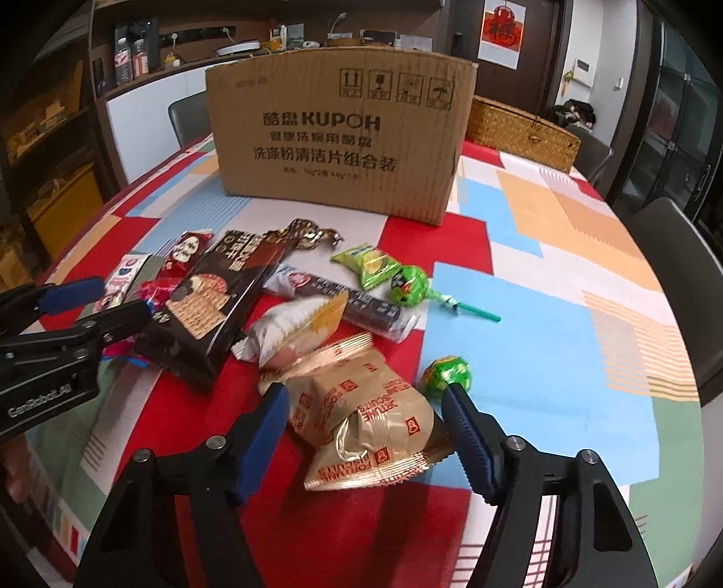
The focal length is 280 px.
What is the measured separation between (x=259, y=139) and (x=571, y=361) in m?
0.306

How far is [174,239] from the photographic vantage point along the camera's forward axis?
216 mm

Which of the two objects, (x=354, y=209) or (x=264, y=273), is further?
(x=354, y=209)

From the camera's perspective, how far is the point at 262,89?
0.522ft

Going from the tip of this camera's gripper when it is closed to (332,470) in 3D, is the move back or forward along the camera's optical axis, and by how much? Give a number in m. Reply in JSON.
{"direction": "back", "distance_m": 0.044}

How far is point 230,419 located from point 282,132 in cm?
21.5

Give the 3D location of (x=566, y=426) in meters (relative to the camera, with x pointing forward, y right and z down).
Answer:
(0.125, 0.121, 0.069)

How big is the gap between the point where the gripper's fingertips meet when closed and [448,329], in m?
0.067

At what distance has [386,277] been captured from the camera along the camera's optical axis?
0.604 ft

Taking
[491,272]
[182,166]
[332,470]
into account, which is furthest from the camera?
[182,166]

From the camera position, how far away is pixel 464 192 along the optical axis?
286 mm

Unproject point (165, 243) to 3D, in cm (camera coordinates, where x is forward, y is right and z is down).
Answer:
(21.2, -19.3, -6.6)

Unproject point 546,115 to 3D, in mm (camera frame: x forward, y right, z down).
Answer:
(1413, 1399, -1524)

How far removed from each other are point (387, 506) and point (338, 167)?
0.235 meters

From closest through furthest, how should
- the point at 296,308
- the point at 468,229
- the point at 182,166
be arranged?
the point at 296,308
the point at 468,229
the point at 182,166

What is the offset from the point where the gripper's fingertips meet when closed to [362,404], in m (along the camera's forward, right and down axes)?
(-0.033, -0.002, -0.003)

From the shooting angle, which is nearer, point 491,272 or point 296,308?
point 296,308

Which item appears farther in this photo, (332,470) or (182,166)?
(182,166)

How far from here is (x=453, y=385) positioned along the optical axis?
0.104 meters

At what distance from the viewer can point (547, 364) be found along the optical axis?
0.501 feet

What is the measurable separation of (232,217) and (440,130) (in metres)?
0.199

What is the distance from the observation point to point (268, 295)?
0.573 feet

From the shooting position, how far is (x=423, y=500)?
4.13 inches

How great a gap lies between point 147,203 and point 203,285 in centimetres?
26.5

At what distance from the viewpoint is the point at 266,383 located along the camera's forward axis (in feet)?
0.410

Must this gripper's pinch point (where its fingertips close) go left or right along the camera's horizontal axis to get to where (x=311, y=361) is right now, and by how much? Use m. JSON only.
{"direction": "left", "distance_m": 0.025}

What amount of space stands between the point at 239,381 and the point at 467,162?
1.335ft
